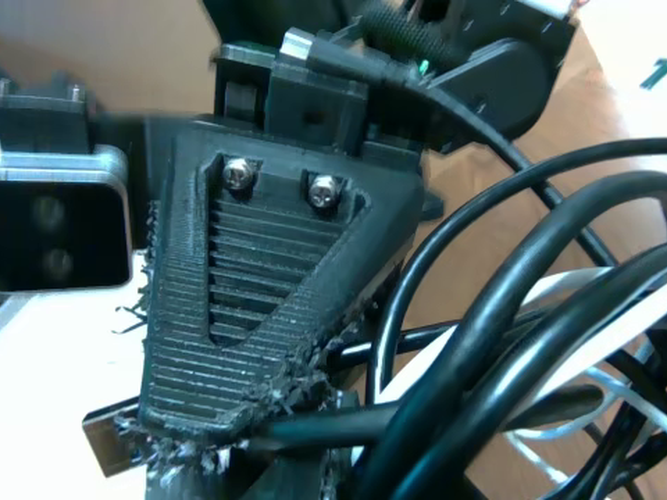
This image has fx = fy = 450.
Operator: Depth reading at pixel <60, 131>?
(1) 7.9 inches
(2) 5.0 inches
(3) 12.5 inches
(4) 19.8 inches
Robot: 2
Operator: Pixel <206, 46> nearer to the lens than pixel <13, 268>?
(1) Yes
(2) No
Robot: 2
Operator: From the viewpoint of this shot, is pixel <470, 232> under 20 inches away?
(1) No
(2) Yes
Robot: 1
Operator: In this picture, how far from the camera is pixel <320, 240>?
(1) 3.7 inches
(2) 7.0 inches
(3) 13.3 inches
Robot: 1
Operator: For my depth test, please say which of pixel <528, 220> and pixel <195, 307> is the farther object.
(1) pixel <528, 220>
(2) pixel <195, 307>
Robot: 1
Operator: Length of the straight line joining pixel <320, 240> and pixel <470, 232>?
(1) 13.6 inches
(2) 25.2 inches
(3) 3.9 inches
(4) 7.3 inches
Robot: 2
